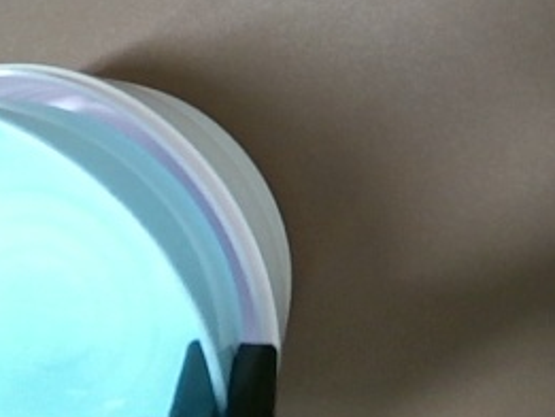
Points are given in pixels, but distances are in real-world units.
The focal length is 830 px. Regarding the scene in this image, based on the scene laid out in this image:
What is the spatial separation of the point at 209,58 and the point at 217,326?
0.298 ft

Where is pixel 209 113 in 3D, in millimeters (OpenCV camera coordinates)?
(-18, -26, 221)

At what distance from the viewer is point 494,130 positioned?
19.9cm

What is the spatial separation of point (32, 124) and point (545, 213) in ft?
0.40

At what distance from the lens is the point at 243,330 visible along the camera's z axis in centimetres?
16.7

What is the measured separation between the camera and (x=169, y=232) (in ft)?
0.48

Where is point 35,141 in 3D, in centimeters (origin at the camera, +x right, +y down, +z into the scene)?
(-4.1, -1.1, 13.9)

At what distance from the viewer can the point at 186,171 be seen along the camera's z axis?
0.18m

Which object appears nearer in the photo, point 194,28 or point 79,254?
point 79,254

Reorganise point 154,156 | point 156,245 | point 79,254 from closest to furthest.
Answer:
point 156,245, point 154,156, point 79,254

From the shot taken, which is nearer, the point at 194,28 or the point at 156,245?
the point at 156,245

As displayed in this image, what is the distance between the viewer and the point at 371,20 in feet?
0.66

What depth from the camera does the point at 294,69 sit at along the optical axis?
0.691ft

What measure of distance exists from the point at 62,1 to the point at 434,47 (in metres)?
0.10

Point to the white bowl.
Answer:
(220,164)

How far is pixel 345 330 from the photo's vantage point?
22.6 cm

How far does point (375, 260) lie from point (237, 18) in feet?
0.24

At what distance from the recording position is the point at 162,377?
0.651 ft
